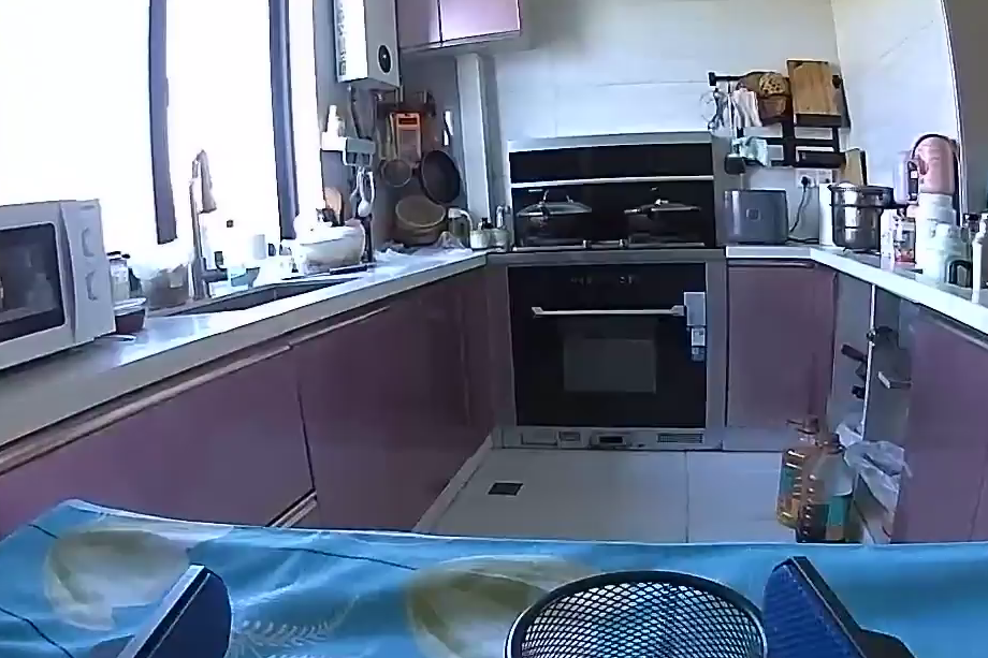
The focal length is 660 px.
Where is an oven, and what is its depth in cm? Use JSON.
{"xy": [616, 336], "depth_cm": 259.3}
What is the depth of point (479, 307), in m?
2.64
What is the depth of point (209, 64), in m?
2.00
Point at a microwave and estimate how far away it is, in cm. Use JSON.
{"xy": [19, 273], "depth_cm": 84.3}
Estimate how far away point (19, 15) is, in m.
1.17
